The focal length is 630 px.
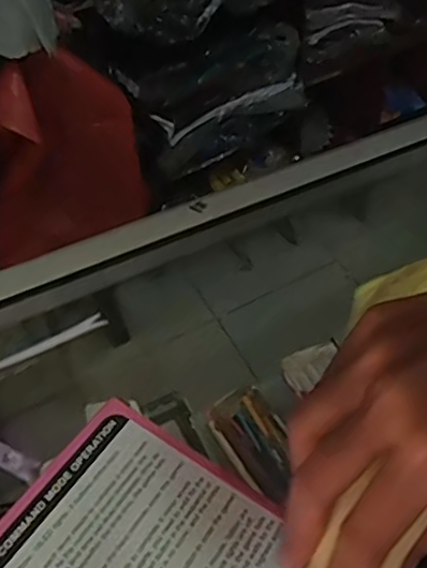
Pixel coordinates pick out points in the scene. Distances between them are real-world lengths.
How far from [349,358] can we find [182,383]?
148.2 cm

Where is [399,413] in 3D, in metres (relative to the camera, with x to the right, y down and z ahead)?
(0.059, 0.040, 0.198)

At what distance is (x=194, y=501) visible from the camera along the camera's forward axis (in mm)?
285

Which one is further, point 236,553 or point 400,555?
point 236,553

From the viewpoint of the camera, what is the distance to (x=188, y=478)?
0.955 ft

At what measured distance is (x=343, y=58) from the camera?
1503 mm

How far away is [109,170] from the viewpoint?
3.617 feet

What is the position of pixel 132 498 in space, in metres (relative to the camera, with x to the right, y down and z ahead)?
(-0.035, 0.093, 0.288)

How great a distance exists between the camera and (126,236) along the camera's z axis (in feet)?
1.53

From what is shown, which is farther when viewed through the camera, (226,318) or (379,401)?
(226,318)

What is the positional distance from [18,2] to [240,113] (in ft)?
1.88

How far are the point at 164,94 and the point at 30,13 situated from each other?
385 millimetres

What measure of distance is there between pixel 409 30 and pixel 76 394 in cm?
120.0

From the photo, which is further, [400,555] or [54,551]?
[54,551]

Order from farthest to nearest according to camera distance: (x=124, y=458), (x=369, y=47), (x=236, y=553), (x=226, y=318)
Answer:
1. (x=226, y=318)
2. (x=369, y=47)
3. (x=124, y=458)
4. (x=236, y=553)

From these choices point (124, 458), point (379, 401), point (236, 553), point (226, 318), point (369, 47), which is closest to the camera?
point (379, 401)

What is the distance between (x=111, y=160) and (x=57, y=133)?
0.11 meters

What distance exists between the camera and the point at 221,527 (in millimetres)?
278

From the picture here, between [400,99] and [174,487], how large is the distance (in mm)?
1577

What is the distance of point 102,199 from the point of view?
1.13 meters

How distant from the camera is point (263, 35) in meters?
1.17

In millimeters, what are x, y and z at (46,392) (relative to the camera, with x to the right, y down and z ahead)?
(-406, 262, 1604)

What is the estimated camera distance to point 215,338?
1683mm
